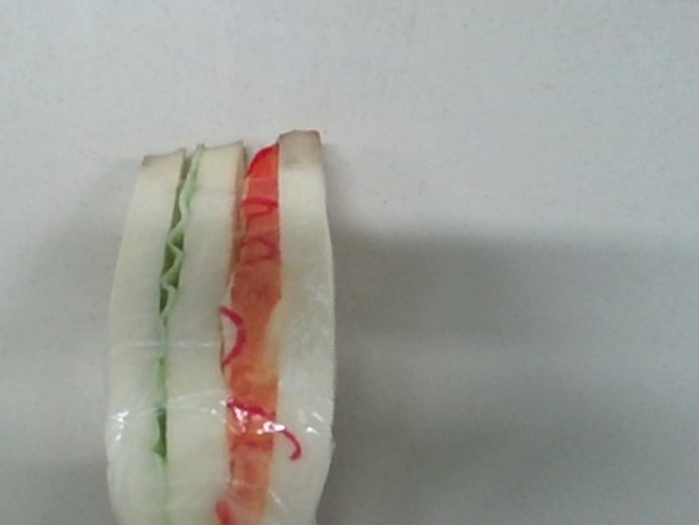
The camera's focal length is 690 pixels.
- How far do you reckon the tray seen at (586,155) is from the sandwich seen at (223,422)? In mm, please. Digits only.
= 134
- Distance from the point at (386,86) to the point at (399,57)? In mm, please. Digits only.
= 8
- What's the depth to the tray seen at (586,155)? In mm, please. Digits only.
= 208
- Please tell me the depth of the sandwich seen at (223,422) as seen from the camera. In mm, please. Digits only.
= 128
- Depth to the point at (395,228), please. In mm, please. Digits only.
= 205
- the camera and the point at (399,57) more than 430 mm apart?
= no
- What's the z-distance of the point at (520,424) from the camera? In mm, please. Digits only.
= 222
